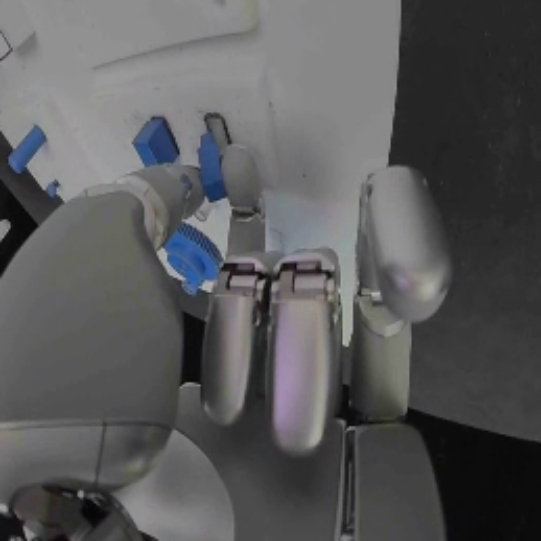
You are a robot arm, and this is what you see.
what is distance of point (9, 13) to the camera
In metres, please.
0.087 m
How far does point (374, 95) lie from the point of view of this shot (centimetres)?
9.7 cm
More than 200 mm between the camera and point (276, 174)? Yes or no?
no
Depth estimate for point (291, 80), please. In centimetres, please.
10.4 cm
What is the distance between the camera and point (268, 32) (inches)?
3.6 in
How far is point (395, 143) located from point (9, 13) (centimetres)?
21.4 cm
